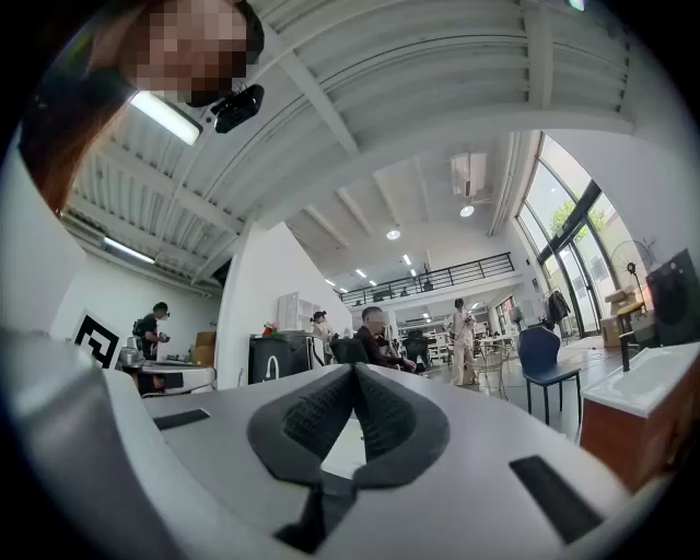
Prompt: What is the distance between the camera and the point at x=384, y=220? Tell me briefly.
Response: Somewhere near 22.0 feet.

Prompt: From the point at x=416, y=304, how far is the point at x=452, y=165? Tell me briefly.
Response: Looks like 17.3 feet.

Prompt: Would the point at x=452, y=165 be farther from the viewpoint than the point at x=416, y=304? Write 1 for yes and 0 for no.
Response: 0

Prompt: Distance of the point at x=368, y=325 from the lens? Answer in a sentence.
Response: Its depth is about 5.4 feet.

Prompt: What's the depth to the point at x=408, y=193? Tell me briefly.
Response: Close to 17.5 feet.

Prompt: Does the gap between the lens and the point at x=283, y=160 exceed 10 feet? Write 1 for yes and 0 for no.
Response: 0

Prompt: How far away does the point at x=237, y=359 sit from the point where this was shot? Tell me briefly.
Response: Depth: 4.9 feet.

